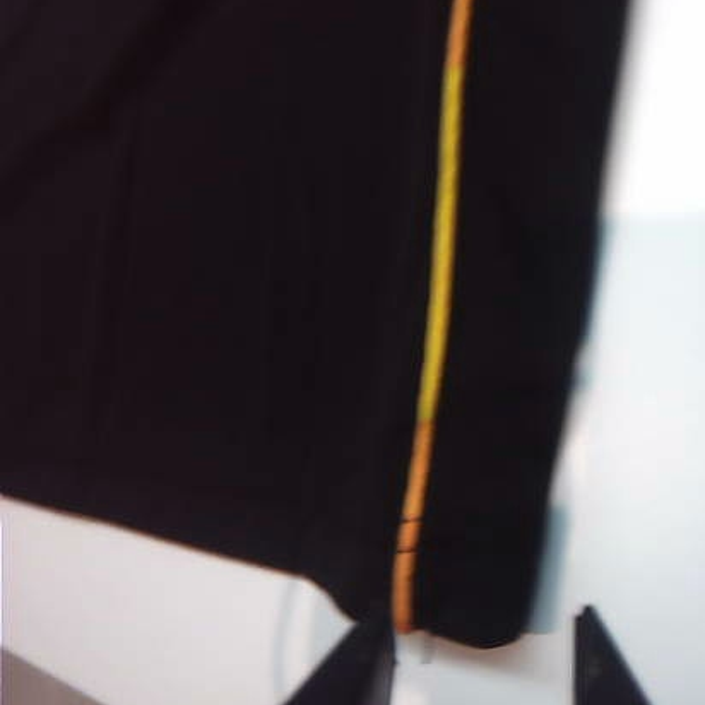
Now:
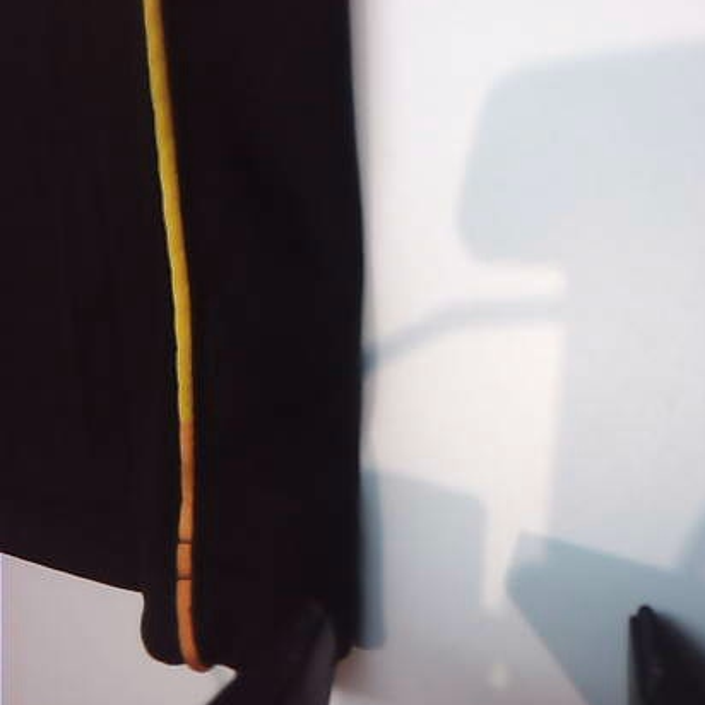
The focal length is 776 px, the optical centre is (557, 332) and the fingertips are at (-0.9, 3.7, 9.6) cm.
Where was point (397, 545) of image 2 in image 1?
[571, 544]
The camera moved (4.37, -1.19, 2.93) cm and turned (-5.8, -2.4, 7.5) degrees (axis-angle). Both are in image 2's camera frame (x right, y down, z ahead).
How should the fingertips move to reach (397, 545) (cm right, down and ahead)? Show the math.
In image 1: (571, 544)
Lens distortion: small
Corrected for the turn = (571, 544) rotated by (5.8, 2.4, -7.5) degrees = (625, 457)
Disparity in x = 625 - 397 = 228 px
Pixels from centre = 625 - 557 = 68 px
Depth = (focal length * move right - pixels from centre * move ahead) / disparity = (776 * 4.37 - 68 * 2.93) / 228 = (3391.12 - 199.24) / 228 = 3191.88 / 228 = 14.0 cm
Right of the camera = (x - centre x) * depth / focal length = (397 - 557) * 14.0 / 776 = -2.9 cm
Down from the camera = (y - centre y) * depth / focal length = (545 - 332) * 14.0 / 776 = 3.8 cm
Offset = (right, down, depth) - fingertips = (-2.9, 3.8, 14.0) - (-0.9, 3.7, 9.6) = (-2.0, 0.1, 4.4) cm
Would the fingertips close on that exact spot? no
